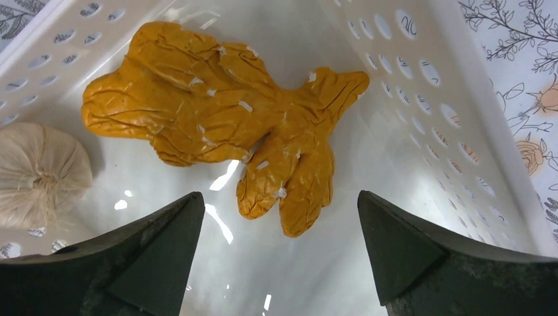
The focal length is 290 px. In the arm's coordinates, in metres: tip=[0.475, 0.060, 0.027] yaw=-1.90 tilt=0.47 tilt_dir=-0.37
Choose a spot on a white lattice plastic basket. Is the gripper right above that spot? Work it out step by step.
White lattice plastic basket: pixel (398, 44)
Where the gripper would land: (280, 196)
Offset right in the picture ≈ 0.039 m
Offset up in the picture ≈ 0.075 m
Picture right, in the arm's axes = (cos(yaw), sin(yaw)) = (cos(-1.90), sin(-1.90)) = (-0.323, -0.946)
Picture up, in the arm's axes = (-sin(yaw), cos(yaw)) = (0.946, -0.323)
Move = offset right · picture right + offset up · picture up = 0.039 · (-0.323, -0.946) + 0.075 · (0.946, -0.323) = (0.058, -0.061) m
New position = tip + move = (0.475, 0.060) + (0.058, -0.061) = (0.533, -0.001) m
Length of the move = √(0.058² + (-0.061)²) = 0.084 m
Lined up (within 0.02 m)? 0.084 ≥ 0.02, so no
